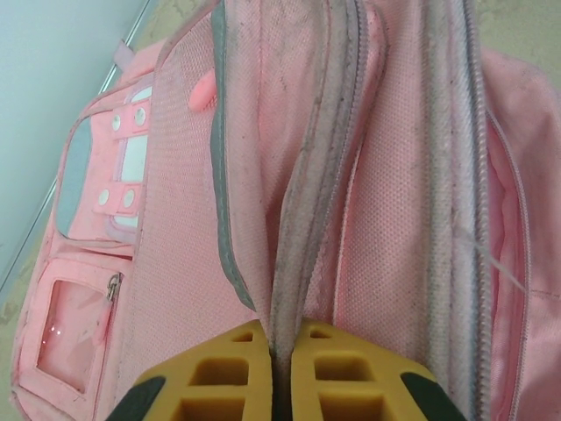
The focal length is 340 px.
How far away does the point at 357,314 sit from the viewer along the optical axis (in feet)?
0.303

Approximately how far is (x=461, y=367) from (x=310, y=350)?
3.3 centimetres

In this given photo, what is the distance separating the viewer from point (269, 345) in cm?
7.5

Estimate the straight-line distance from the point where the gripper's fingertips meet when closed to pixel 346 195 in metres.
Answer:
0.044

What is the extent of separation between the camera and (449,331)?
0.076 m

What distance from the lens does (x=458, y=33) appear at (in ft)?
0.300

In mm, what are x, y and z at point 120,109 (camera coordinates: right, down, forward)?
(-123, -78, 267)

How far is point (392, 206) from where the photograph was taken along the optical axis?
92 millimetres

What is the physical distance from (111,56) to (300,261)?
520mm

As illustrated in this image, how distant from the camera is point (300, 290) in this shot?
0.082 m

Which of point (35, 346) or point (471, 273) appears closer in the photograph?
point (471, 273)

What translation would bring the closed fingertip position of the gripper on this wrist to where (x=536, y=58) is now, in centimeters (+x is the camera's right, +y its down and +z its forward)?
(17.4, -13.5, 13.4)

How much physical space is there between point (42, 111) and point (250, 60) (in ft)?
1.466

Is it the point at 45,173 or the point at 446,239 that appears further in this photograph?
the point at 45,173

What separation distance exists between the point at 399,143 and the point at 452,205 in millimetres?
23

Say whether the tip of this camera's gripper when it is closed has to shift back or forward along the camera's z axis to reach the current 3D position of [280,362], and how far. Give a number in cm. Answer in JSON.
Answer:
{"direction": "back", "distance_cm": 2.1}

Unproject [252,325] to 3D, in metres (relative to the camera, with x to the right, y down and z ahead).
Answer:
(-0.006, 0.029, 0.085)

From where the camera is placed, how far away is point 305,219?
0.084m

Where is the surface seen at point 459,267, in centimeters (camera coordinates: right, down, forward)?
(4.3, 1.4, 7.9)

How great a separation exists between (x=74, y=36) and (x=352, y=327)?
51.0cm

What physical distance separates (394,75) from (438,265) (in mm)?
54

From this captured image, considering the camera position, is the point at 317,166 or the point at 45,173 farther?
the point at 45,173

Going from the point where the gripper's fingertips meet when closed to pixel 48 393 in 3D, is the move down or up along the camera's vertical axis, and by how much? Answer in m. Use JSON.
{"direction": "down", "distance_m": 0.104}

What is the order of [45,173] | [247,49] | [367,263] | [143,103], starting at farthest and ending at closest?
[45,173]
[143,103]
[247,49]
[367,263]

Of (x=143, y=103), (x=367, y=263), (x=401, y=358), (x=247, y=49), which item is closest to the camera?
(x=401, y=358)

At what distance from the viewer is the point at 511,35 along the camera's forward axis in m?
0.237

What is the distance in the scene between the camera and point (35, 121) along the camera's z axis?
44.4cm
